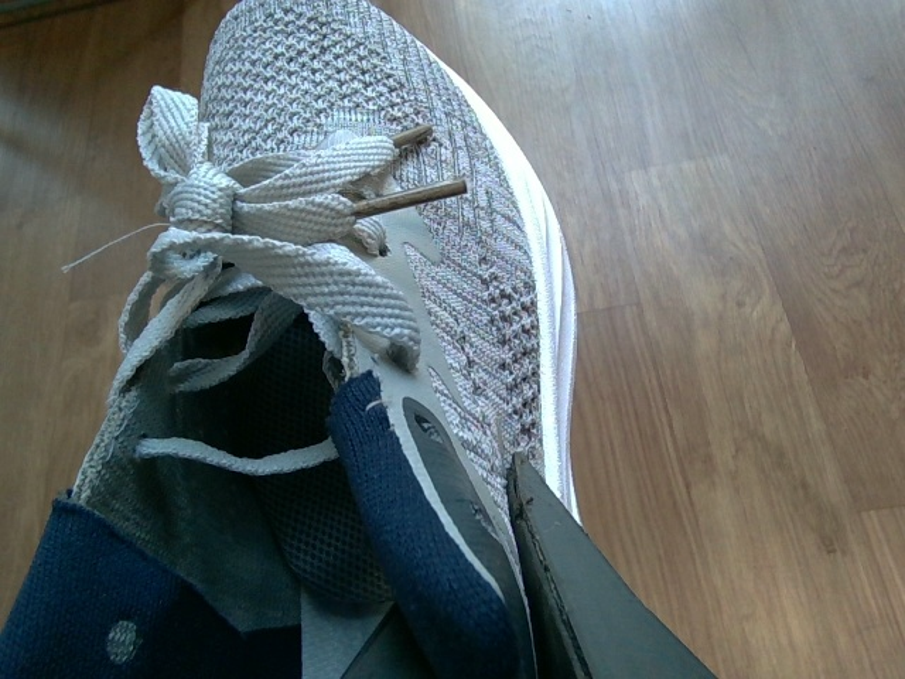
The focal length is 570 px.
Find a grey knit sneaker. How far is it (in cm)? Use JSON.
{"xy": [372, 491], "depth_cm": 6.8}
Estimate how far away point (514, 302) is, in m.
0.124
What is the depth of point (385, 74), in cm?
14.6
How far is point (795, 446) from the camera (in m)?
0.456
